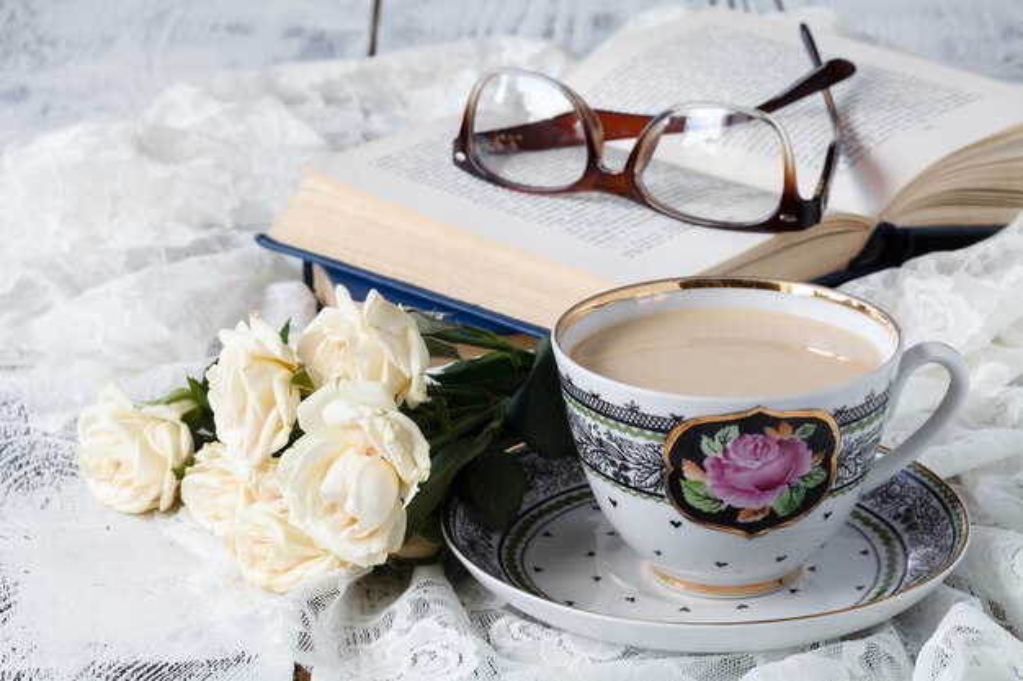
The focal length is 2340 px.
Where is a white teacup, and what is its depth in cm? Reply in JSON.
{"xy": [741, 438], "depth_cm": 61.0}
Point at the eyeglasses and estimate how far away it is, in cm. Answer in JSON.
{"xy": [661, 152], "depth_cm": 93.3}
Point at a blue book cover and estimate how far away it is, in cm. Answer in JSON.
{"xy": [492, 320], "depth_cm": 81.2}
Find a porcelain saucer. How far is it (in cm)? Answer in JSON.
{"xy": [662, 618], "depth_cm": 63.4}
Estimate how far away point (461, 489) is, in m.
0.674
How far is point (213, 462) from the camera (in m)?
0.681
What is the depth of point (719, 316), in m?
0.661
